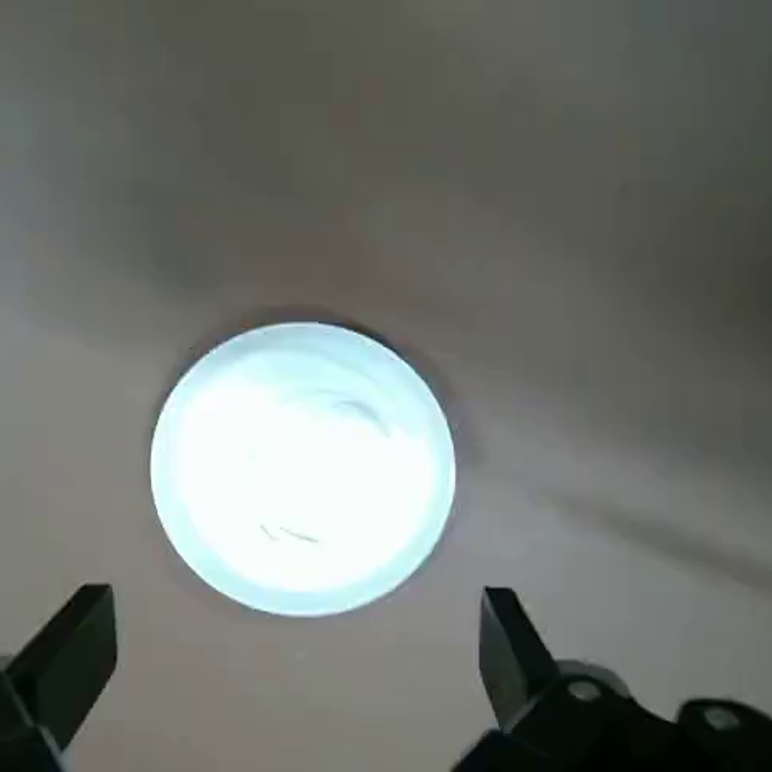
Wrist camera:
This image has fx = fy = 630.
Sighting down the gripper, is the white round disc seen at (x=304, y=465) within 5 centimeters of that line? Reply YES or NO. YES
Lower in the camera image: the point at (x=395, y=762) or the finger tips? the point at (x=395, y=762)
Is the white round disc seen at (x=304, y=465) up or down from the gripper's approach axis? down
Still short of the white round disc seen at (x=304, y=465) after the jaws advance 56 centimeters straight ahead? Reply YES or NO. NO
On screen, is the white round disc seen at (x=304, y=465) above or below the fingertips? above
